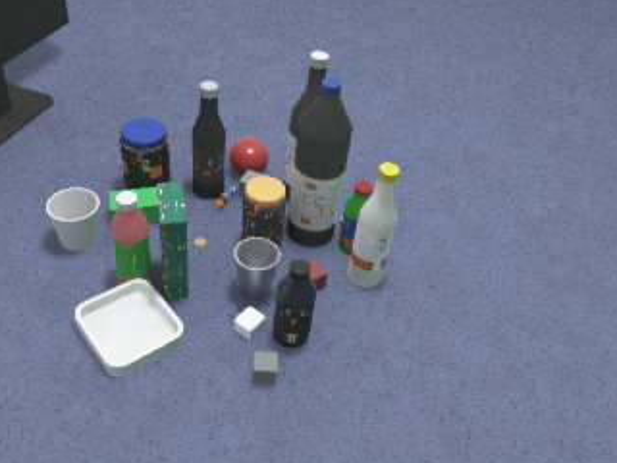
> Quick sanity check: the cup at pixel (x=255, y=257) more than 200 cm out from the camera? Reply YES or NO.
NO
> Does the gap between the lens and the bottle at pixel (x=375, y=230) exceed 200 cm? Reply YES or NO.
NO
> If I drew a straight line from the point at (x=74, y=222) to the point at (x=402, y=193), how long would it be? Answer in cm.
Estimated: 62.8 cm.
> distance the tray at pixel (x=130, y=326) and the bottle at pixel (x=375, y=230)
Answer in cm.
Just about 40.4 cm.
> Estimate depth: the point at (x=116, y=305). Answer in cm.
It's 99.1 cm away.
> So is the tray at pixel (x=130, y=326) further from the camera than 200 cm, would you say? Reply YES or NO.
NO
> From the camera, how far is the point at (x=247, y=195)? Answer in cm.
Maybe 103.3 cm.
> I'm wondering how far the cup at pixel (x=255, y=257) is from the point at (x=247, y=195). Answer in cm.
Roughly 10.2 cm in a straight line.
